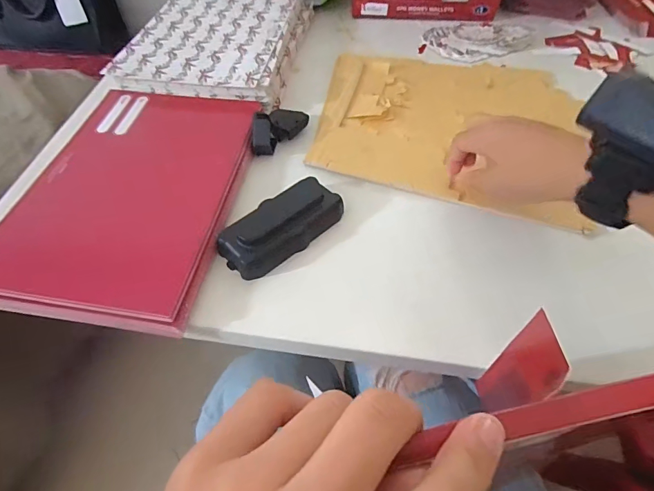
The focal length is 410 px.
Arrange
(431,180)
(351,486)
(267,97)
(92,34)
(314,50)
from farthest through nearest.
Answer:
(92,34) > (314,50) > (267,97) > (431,180) > (351,486)

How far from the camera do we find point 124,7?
32.55 inches

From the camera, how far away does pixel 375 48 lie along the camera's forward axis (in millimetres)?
545

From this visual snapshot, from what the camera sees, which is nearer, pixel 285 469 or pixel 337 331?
pixel 285 469

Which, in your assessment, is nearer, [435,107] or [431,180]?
[431,180]

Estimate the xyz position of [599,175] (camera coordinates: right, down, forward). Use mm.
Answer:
(157, -41, 249)

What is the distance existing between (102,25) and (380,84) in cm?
64.2

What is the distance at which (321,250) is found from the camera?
34.5 cm

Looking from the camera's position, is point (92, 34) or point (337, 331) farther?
point (92, 34)

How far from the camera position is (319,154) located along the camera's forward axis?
1.343ft

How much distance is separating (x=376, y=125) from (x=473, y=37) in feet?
0.776

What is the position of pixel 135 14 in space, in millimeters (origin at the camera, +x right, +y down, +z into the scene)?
(-407, -489, 841)

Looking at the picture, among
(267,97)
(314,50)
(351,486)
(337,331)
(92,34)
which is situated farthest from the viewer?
(92,34)

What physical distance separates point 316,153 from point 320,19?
29.8 centimetres

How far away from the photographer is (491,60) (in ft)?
1.743

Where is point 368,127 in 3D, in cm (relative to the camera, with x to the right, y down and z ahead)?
(4.3, -12.2, 43.0)

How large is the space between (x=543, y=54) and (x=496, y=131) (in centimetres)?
30.7

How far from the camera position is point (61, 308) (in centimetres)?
28.7

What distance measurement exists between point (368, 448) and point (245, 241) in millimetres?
233

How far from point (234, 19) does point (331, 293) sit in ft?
1.331

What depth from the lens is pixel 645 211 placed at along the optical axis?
242 mm

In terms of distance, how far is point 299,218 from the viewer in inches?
13.25

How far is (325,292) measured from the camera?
32.3cm
